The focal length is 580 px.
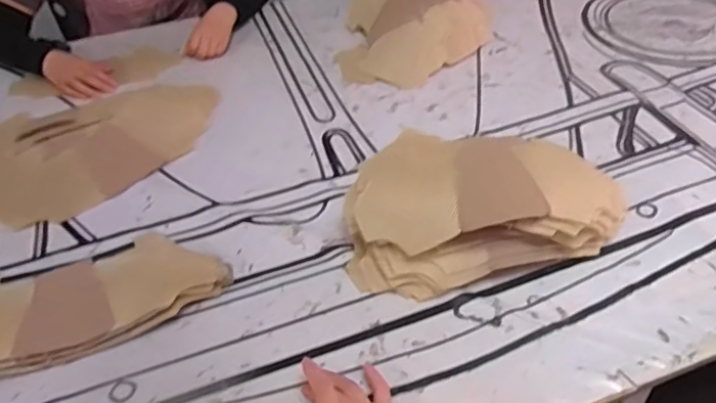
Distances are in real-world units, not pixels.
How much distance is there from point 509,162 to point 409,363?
10.85 inches

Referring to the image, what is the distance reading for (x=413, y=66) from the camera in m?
1.114

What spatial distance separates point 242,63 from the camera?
1.250 m

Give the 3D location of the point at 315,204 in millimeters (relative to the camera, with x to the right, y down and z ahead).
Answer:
(-62, 5, 895)

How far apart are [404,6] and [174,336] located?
77.3 cm

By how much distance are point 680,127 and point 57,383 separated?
982 mm

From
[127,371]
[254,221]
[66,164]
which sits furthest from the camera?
[66,164]

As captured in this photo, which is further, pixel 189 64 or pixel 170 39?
pixel 170 39

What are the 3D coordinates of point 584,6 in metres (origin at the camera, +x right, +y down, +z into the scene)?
(0.504, -0.431, 1.261)

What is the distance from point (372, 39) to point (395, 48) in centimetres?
8.6

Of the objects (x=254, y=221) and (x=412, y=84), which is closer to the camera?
(x=254, y=221)

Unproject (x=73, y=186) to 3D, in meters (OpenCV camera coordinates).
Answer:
(-0.456, -0.022, 0.986)

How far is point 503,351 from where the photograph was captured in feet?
2.198

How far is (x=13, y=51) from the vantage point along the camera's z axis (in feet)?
5.477

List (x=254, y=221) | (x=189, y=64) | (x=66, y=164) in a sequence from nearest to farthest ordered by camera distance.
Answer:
(x=254, y=221) < (x=66, y=164) < (x=189, y=64)

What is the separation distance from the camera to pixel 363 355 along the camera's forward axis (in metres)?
0.692

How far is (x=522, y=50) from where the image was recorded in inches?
45.64

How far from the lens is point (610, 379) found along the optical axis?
2.035ft

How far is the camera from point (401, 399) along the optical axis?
640 millimetres

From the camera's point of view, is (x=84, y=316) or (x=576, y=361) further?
(x=84, y=316)

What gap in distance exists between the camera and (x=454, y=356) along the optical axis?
2.218 feet

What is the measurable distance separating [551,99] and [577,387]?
0.569 m

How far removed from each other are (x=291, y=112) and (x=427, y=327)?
53.0cm
